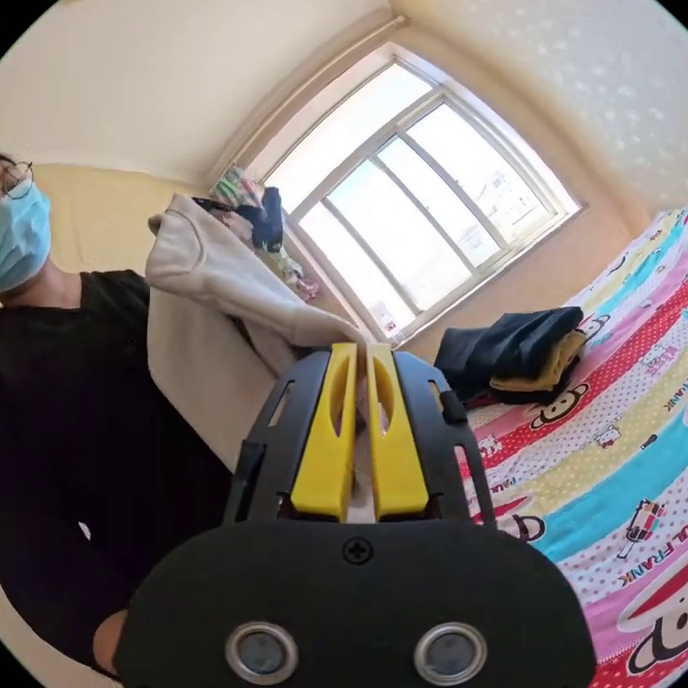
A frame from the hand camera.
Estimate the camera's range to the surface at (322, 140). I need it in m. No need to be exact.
I'd say 1.94 m.
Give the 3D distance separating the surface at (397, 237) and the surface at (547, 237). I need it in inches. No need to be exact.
That's roughly 43 in.
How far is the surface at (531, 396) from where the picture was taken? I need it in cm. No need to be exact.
Roughly 67 cm.
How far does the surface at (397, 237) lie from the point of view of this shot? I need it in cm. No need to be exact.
187 cm or so.
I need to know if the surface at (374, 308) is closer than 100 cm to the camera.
No.
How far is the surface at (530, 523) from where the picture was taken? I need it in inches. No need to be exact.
Approximately 14 in.
